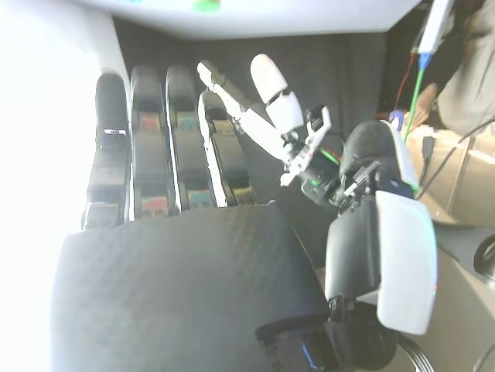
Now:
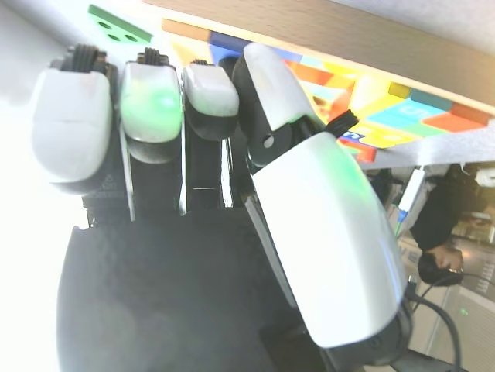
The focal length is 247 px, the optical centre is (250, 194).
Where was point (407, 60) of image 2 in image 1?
out of view
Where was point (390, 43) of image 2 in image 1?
out of view
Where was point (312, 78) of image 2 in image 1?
out of view
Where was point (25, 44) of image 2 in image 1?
out of view
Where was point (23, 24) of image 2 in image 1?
out of view
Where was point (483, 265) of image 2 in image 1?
out of view
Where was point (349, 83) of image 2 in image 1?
out of view
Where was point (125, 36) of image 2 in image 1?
out of view
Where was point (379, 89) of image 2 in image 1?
out of view
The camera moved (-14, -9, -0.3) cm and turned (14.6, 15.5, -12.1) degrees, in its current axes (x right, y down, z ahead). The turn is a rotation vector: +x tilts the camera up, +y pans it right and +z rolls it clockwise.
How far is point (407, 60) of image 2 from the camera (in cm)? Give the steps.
Match in image 1: out of view, so can't triangulate
Depth ≈ 14.2 cm
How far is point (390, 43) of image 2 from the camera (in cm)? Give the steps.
Match in image 1: out of view, so can't triangulate
Depth ≈ 14.1 cm
